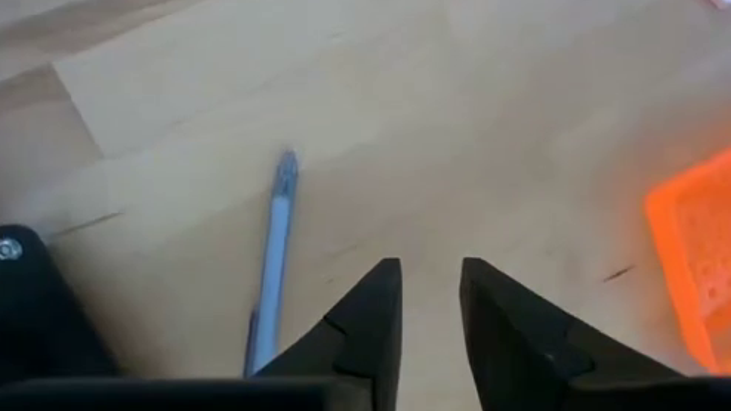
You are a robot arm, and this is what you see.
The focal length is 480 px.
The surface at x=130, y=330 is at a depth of 239mm.
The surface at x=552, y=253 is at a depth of 288mm.
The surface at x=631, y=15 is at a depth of 285mm.
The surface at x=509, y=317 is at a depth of 74mm.
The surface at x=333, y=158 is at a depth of 253mm.
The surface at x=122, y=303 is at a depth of 237mm.
